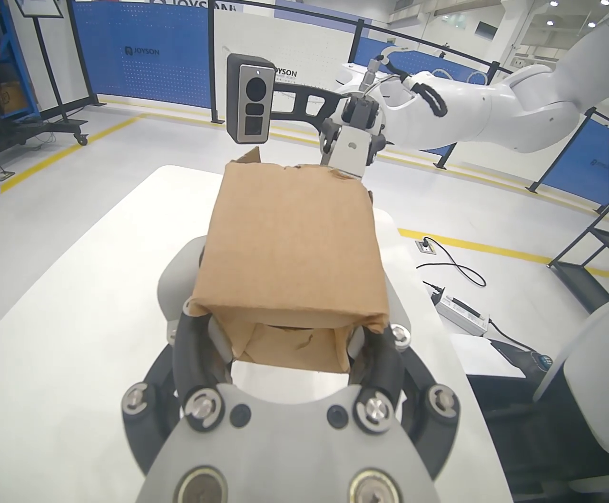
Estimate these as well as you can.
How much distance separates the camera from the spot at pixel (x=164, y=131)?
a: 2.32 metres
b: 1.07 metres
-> a: 2.32 metres
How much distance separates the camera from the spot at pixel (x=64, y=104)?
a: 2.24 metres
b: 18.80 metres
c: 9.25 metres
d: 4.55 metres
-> a: 2.24 metres
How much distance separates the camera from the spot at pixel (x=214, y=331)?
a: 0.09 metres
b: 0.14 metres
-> a: 0.09 metres
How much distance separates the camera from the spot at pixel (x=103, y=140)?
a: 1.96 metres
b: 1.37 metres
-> a: 1.96 metres
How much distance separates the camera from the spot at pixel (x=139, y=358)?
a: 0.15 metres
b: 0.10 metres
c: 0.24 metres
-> c: 0.24 metres
